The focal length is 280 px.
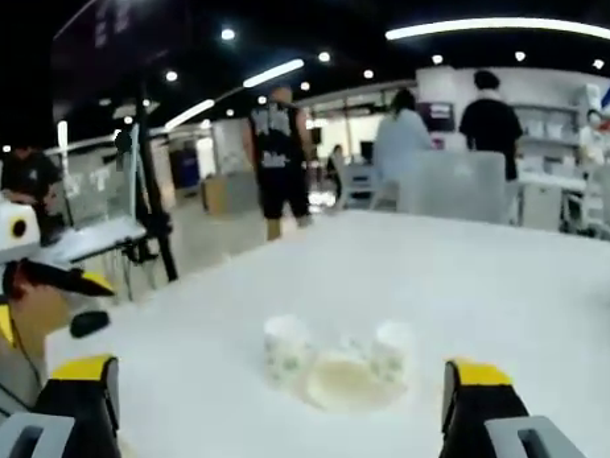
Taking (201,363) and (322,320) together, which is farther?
(322,320)

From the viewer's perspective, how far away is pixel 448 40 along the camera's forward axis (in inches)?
123.93

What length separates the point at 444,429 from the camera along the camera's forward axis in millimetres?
70

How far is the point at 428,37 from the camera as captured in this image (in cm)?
318.7

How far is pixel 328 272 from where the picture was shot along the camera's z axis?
624mm

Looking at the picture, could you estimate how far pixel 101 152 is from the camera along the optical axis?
14.036ft

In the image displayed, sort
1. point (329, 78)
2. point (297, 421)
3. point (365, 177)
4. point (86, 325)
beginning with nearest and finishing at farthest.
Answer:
point (297, 421) < point (86, 325) < point (365, 177) < point (329, 78)

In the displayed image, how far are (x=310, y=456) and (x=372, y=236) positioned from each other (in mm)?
703

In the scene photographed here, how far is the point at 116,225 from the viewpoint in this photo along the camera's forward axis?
2.132 feet

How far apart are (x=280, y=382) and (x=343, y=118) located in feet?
17.74

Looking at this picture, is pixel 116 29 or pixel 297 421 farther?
pixel 116 29

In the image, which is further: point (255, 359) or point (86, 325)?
point (86, 325)

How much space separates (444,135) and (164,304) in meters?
3.00

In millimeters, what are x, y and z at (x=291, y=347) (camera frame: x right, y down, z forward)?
(-13, 128, 284)

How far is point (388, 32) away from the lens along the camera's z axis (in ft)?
9.14

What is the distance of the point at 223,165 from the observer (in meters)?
5.14

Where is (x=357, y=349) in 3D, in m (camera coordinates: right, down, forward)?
(0.059, 0.130, 0.283)

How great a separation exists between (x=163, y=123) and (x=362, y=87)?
401.1 cm

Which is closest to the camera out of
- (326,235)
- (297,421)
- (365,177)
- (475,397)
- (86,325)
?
(475,397)

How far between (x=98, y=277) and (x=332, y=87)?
5652 millimetres

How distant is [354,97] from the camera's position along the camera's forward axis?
506.0 centimetres

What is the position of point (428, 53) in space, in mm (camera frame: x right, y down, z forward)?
(2113, -2902, 3661)

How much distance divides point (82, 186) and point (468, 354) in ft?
19.34
